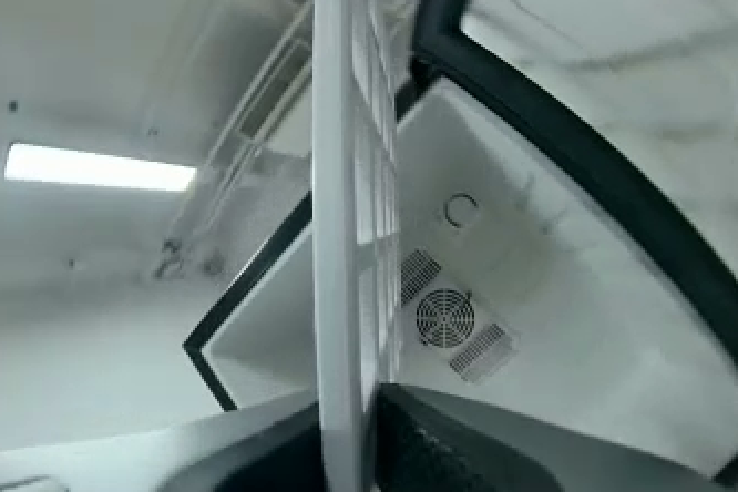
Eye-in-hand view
Prompt: Does the round fan grille have a width larger than 0.04 m?
Response: yes

